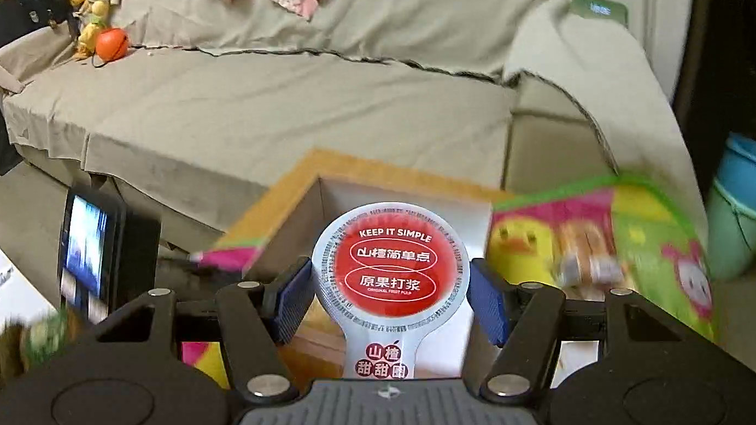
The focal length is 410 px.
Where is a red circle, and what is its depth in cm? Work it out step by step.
Location: (393, 260)
Edges: (334, 267), (456, 262)
Span in pixels = √((456 − 334)² + (267 − 262)²) = 122 px
Actual span ≈ 3.8 cm
Depth = focal length × actual span ÷ span in pixels = 410 × 3.8 ÷ 122 = 12.8 cm
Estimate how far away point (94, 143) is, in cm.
94.4
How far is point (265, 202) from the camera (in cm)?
53.5
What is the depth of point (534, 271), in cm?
41.2
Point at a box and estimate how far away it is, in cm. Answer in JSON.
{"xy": [281, 228], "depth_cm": 38.9}
